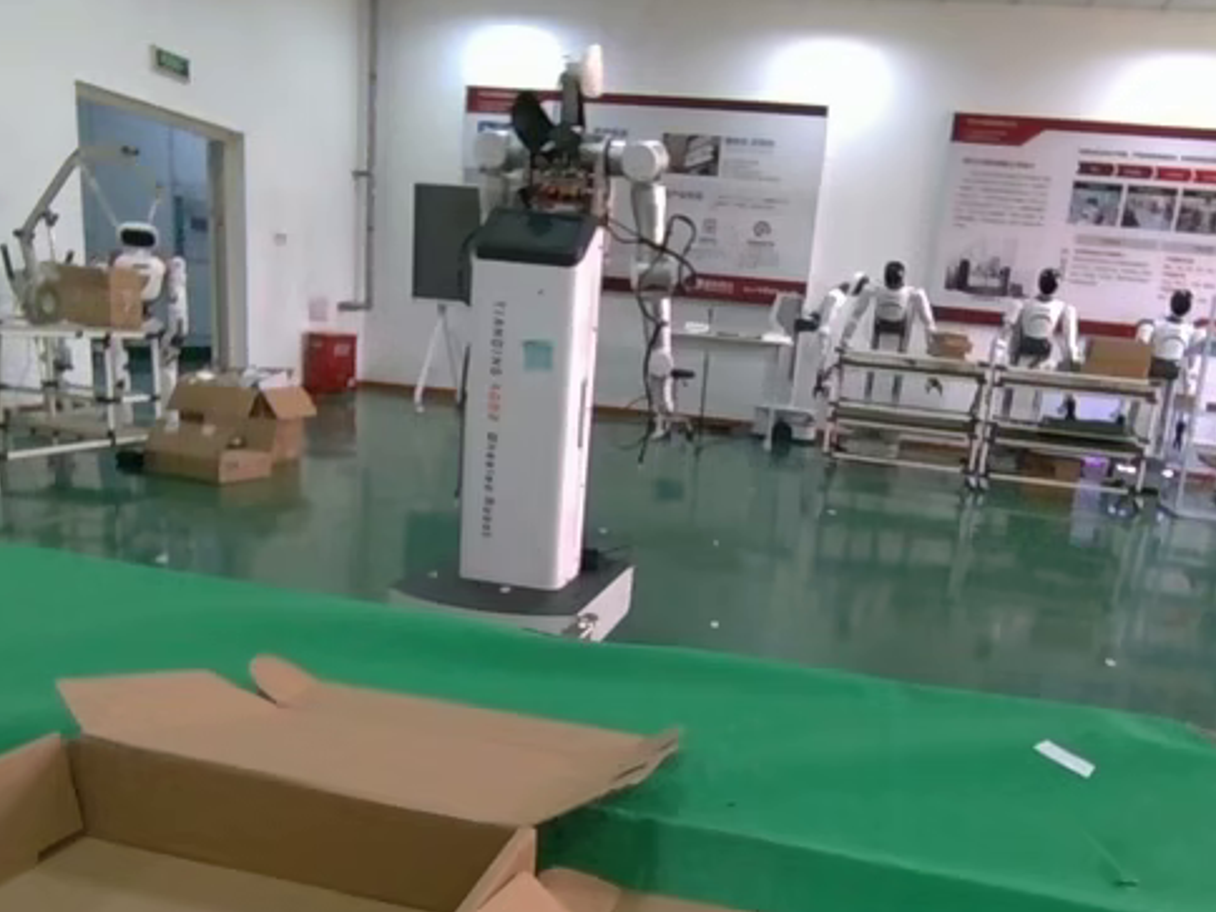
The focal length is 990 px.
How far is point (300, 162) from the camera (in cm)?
634.9
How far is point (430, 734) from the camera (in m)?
0.64
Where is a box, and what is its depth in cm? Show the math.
Position in the image: (1111, 355)
Edges: (1085, 353), (1150, 362)
Size in pixels = √((1150 - 1085)² + (362 - 353)²) = 66 px
Physical size ≈ 36.4 cm
Depth = focal length · physical size / size in pixels = 990 · 36.4 / 66 = 546.0 cm
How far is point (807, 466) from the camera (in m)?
6.01
